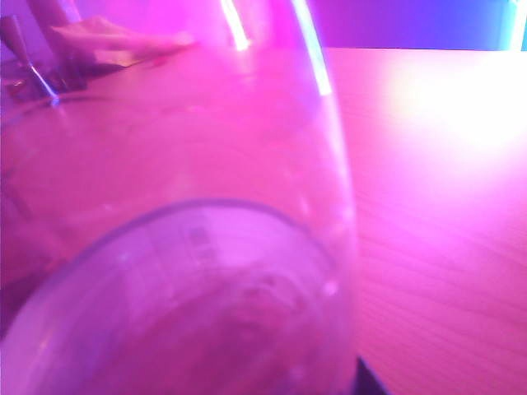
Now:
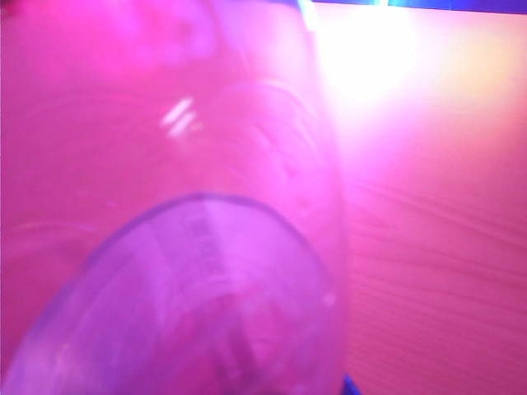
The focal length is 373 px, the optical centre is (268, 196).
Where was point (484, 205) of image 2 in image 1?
out of view
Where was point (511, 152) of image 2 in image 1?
out of view
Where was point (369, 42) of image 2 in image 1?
[478, 83]
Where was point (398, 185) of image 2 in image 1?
[482, 229]
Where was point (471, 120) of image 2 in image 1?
out of view
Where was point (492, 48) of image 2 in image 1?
out of view
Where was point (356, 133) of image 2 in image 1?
[444, 172]
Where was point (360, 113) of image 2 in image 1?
[453, 153]
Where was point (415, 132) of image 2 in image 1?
[514, 176]
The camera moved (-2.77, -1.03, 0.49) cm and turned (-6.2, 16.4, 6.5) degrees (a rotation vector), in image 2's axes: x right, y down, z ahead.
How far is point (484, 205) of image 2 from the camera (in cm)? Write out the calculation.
In image 1: out of view, so can't triangulate
Depth by eye: about 23.8 cm
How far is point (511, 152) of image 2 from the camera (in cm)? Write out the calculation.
In image 1: out of view, so can't triangulate
Depth by eye: about 27.0 cm
